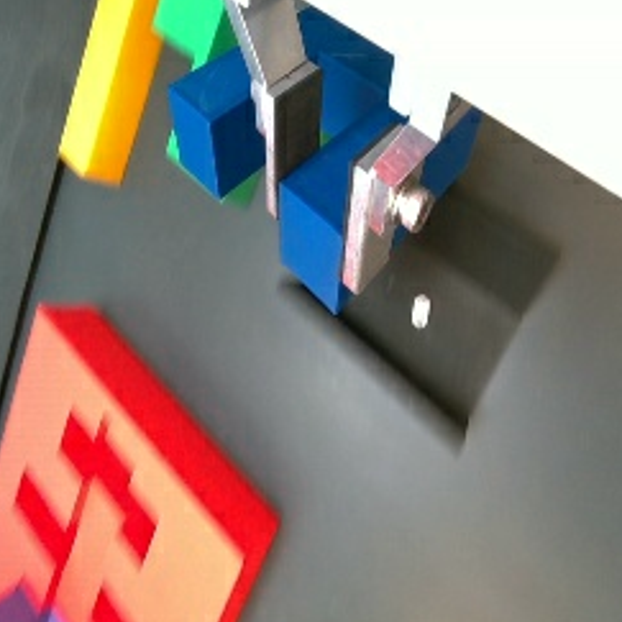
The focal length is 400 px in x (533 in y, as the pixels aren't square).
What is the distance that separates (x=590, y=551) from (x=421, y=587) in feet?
0.313

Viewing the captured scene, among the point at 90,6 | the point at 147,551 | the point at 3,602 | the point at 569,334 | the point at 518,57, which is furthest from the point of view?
the point at 90,6

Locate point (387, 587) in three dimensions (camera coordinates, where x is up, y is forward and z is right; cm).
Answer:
(-13.7, 26.5, 5.1)

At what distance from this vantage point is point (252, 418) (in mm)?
304

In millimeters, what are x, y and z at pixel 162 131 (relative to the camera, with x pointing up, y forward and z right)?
(114, 333, -126)

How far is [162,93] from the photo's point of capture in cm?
33.3

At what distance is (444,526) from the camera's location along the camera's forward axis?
25.1cm

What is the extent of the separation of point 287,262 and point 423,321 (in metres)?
0.108

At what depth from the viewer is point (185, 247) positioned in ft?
1.068

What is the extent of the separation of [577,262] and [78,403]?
0.343 meters

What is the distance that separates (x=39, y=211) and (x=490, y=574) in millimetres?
443

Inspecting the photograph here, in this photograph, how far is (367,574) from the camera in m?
0.270

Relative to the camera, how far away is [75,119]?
0.322 m

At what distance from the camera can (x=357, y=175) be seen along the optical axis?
0.398 ft

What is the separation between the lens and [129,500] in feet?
1.041

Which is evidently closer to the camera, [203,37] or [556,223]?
[556,223]

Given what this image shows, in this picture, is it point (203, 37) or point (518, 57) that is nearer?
point (518, 57)

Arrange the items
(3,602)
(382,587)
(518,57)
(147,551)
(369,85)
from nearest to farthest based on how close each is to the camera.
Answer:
(518,57)
(369,85)
(382,587)
(147,551)
(3,602)

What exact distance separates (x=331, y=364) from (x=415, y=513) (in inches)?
3.52

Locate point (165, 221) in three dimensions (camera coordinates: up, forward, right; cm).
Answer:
(5.7, 33.4, -12.3)

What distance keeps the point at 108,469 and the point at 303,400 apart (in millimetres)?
176

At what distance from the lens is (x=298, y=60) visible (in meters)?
0.141

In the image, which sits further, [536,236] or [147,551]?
[147,551]
